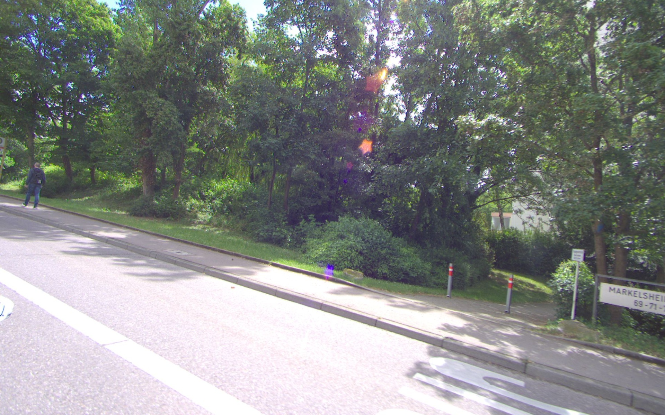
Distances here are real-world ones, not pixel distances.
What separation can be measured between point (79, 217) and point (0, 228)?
508cm

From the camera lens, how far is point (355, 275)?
27.5ft

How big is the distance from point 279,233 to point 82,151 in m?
20.1

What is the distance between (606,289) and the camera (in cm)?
637

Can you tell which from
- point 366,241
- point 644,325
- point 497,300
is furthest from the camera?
point 497,300

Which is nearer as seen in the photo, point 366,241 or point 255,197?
point 366,241

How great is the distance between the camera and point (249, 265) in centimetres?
840

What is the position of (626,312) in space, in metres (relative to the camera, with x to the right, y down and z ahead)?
(6.04, 1.90, 7.07)

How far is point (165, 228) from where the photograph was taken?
1348cm

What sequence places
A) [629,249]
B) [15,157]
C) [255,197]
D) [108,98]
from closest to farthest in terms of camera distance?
[629,249] → [255,197] → [108,98] → [15,157]

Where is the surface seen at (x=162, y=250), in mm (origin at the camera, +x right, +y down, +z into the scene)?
(-4419, 845, 8828)

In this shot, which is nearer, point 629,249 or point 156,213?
point 629,249

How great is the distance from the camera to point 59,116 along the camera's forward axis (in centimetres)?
2673

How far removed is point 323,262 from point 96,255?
5.57 meters

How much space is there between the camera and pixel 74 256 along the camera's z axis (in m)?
7.13

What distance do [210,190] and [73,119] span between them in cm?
1361

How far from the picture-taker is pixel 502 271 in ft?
77.1

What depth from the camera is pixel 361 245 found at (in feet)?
34.5

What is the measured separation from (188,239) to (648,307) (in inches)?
441

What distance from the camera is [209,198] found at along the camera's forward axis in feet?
65.3

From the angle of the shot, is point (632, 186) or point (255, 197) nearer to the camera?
point (632, 186)

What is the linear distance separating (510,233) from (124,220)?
24072 mm

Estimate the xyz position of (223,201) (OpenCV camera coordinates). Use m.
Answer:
(-6.37, -0.85, 19.70)
